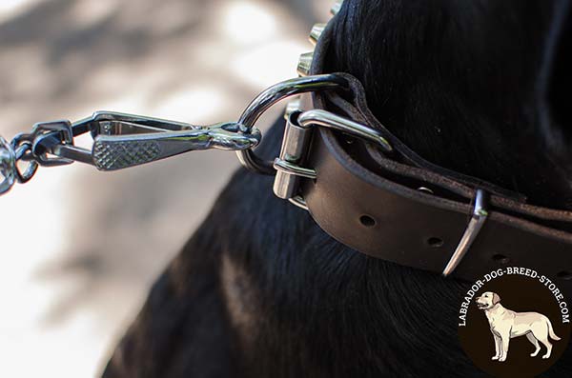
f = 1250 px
Find the true width of the leash clip.
19 mm
Ignore everything else; how wide is the textured metal grip?
12 mm
Which object, the textured metal grip or the nickel plated d-ring, has the longer longest side?
A: the textured metal grip B: the nickel plated d-ring
B
What's the range from the camera to the leash clip?
A: 525 mm B: 255 mm
A
